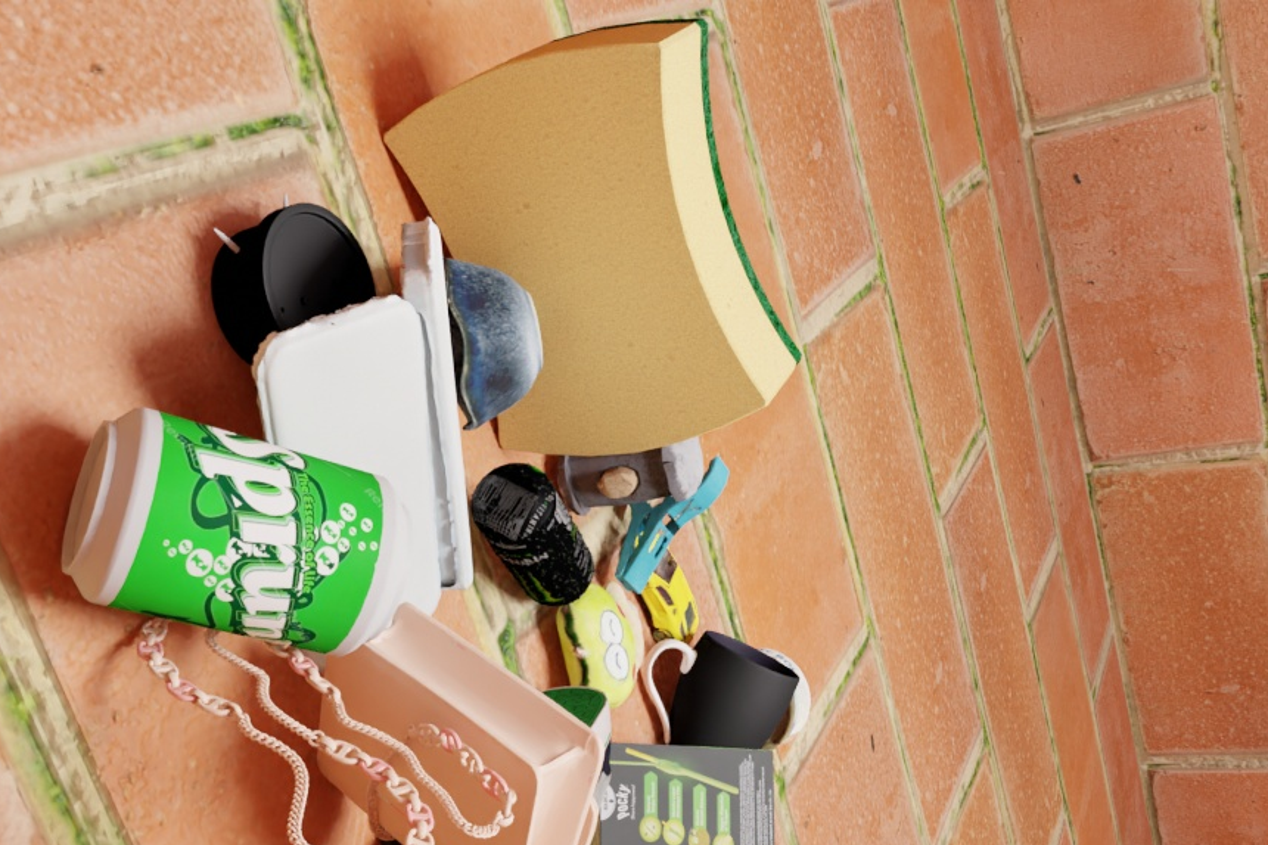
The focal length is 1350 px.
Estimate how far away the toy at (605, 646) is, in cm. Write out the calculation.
Endpoints: (607, 590), (608, 702)
Actual span ≈ 8.1 cm
Span in the image = √((608 - 607)² + (702 - 590)²) = 112 px
Depth = focal length × actual span / span in the image = 1350 × 8.1 / 112 = 97.6 cm
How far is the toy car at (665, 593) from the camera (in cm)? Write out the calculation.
Endpoints: (663, 559), (692, 641)
Actual span ≈ 6.9 cm
Span in the image = √((692 - 663)² + (641 - 559)²) = 87 px
Depth = focal length × actual span / span in the image = 1350 × 6.9 / 87 = 107.1 cm
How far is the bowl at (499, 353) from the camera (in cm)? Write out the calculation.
Endpoints: (455, 259), (473, 429)
Actual span ≈ 10.4 cm
Span in the image = √((473 - 455)² + (429 - 259)²) = 171 px
Depth = focal length × actual span / span in the image = 1350 × 10.4 / 171 = 82.1 cm
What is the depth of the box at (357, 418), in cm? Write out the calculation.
Endpoints: (402, 237), (437, 606)
Actual span ≈ 19.9 cm
Span in the image = √((437 - 402)² + (606 - 237)²) = 371 px
Depth = focal length × actual span / span in the image = 1350 × 19.9 / 371 = 72.4 cm
